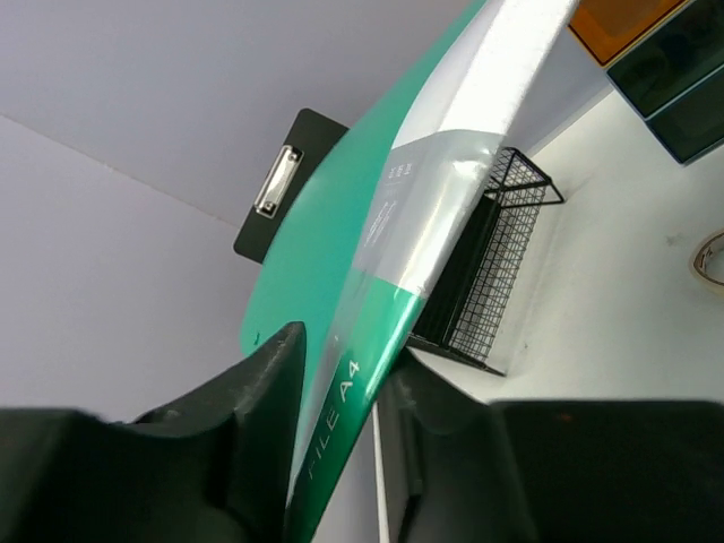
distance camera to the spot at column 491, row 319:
59.3 centimeters.
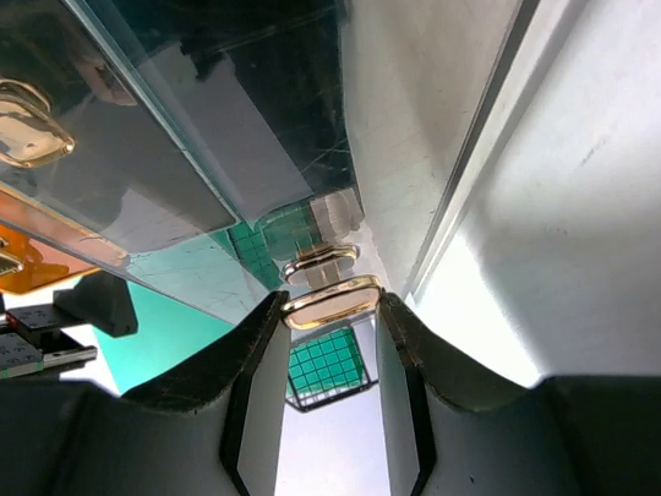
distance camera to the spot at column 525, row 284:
12.3 centimeters.
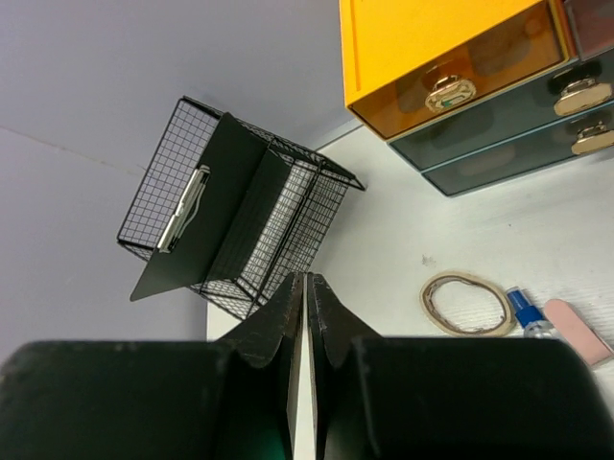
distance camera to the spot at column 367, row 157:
61.1 centimeters.
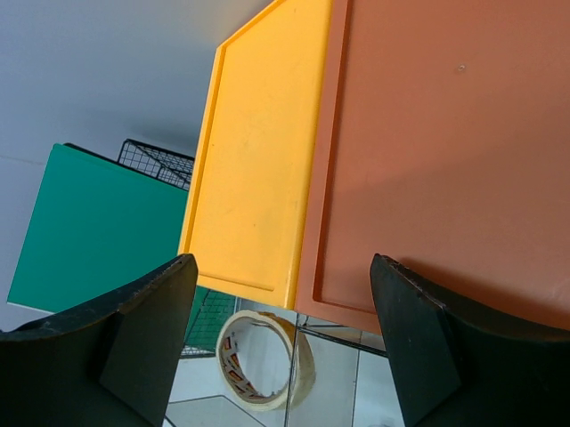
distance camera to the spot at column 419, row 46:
16.4 centimeters.
